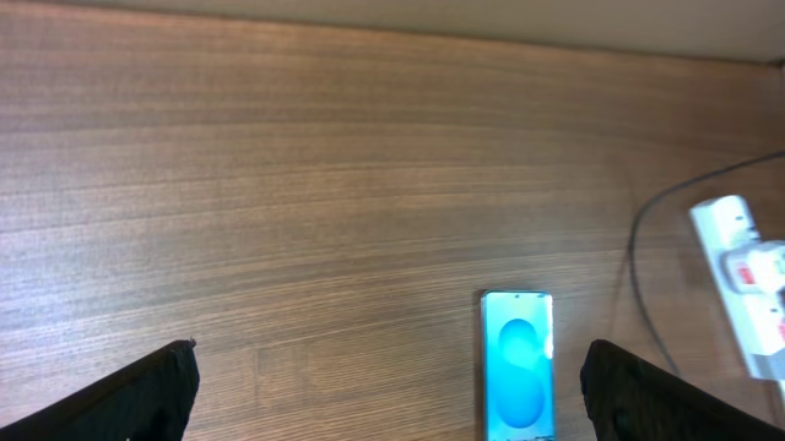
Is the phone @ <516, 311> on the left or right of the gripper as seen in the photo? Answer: Right.
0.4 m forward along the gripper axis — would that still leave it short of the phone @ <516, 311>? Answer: No.
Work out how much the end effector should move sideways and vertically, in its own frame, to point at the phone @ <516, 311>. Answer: Right 0.115 m and down 0.166 m.
